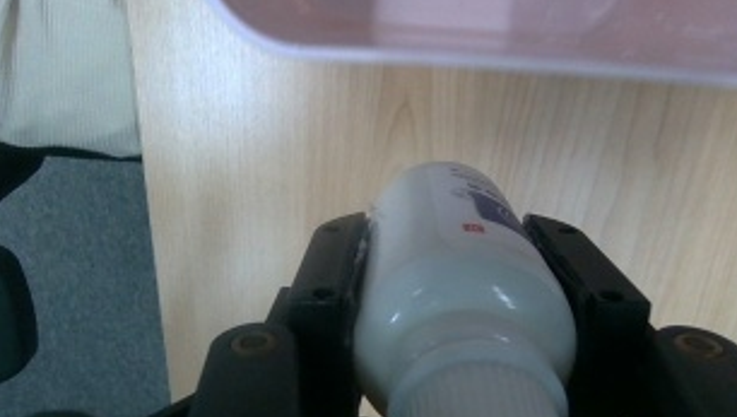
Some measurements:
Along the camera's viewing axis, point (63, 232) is 977 millimeters out.
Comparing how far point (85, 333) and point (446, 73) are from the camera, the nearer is point (446, 73).
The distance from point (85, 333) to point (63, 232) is 218 millimeters.
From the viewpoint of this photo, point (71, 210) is 961 millimeters away.
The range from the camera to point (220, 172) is 265 millimeters.
